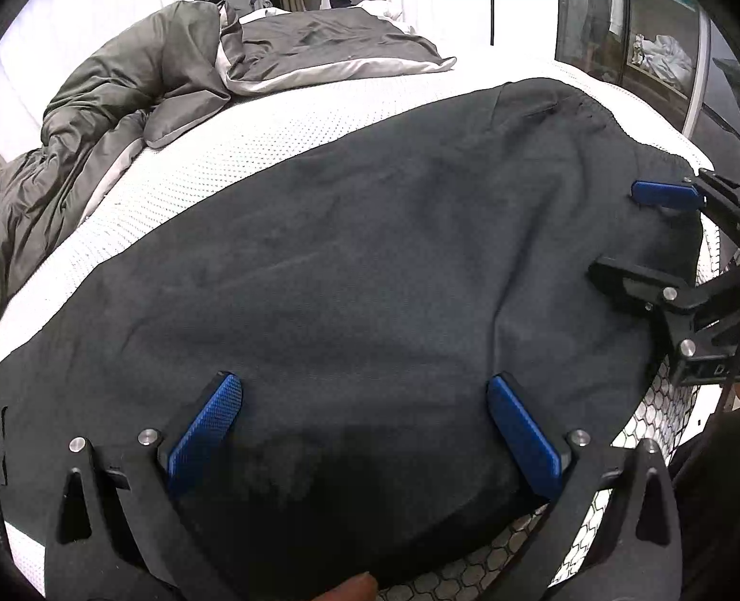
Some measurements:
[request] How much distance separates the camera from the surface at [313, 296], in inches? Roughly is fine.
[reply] 6 in.
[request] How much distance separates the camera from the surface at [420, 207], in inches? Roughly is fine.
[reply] 7 in.
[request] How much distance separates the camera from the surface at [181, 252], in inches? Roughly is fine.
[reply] 7 in.
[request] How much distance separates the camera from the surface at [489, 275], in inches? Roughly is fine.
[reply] 5 in.
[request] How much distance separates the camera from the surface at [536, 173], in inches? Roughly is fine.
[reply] 7 in.
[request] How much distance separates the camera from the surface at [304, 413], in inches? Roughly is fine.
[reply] 5 in.
